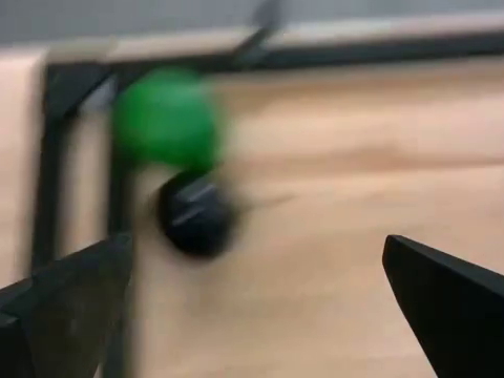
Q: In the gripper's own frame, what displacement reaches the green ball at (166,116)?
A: 6.5 cm to the left, 2.0 cm up, 17.5 cm forward
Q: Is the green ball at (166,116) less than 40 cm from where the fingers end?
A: Yes
